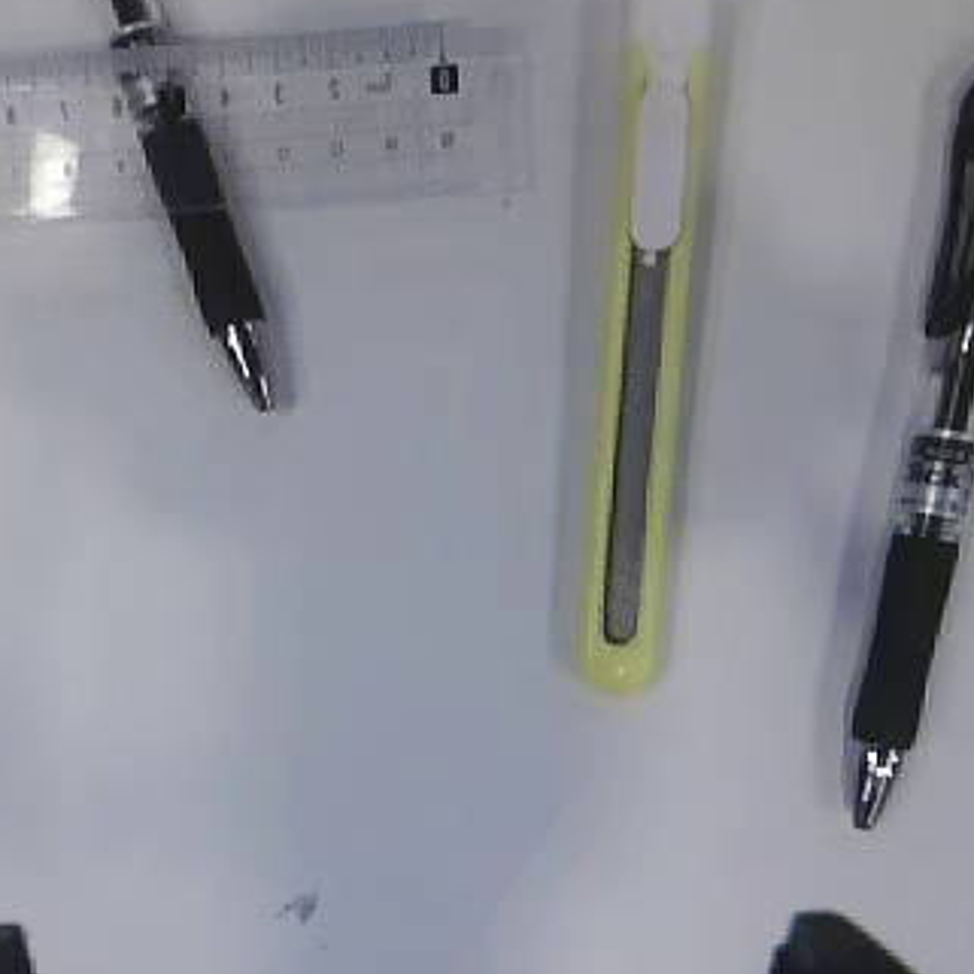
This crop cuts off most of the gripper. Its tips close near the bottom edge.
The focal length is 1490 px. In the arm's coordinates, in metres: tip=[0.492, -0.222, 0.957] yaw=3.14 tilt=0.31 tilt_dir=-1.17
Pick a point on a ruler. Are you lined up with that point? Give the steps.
Ruler: pixel (395, 113)
Going straight down, the gripper lands at: (482, 659)
Error right in the picture ~ -0.016 m
Error up in the picture ~ 0.099 m
Picture right, in the arm's axes = (cos(yaw), sin(yaw)) = (cos(3.14), sin(3.14)) = (-1.000, 0.002)
Picture up, in the arm's axes = (-sin(yaw), cos(yaw)) = (-0.002, -1.000)
Move = error right * picture right + error up * picture up = -0.016 * (-1.000, 0.002) + 0.099 * (-0.002, -1.000) = (0.016, -0.099) m
Goal = tip + move = (0.492, -0.222) + (0.016, -0.099) = (0.508, -0.321) m
Distance to move = sqrt(0.016**2 + (-0.099)**2) = 0.100 m
Lined up (within 0.02 m)? 0.100 >= 0.02, so no
